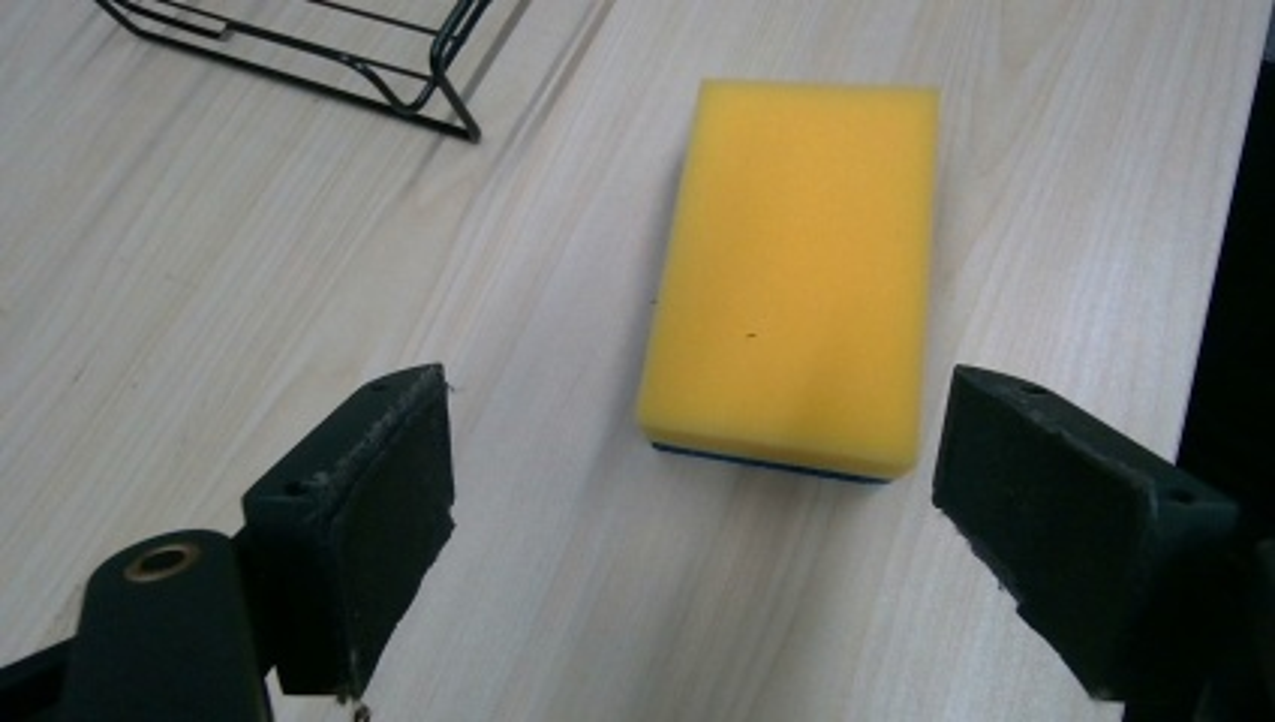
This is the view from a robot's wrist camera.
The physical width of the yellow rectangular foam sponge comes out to 6.8 cm.
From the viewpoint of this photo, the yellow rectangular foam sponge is 16.6 cm away.
